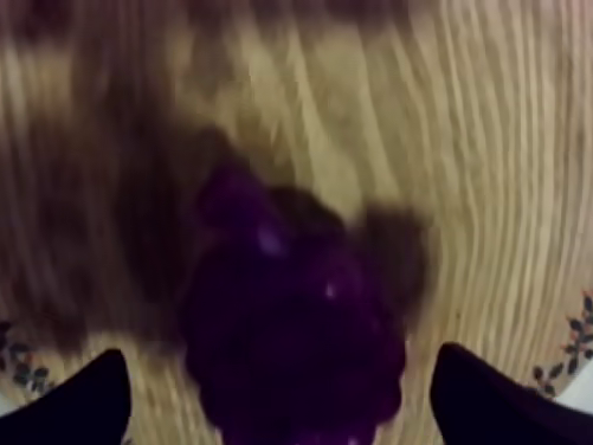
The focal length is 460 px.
What's the z-distance of the board located at [490, 178] from the camera, in m?

0.167 metres

how far away is the point at [233, 317] from the camera in this shot
Report lengths in m.

0.135 metres

the point at [270, 237] further than 0.06 metres from cam

Yes

Estimate the camera's range to the grapes located at [290, 339]. Report lengths in m.

0.134 metres

I'd like to know how much farther the point at [424, 243] is than the point at [301, 331] from where the camera is. Report lengths in m.

0.041 metres

How far is the point at [251, 308] from me, looking through this camera, in m?

0.133 metres

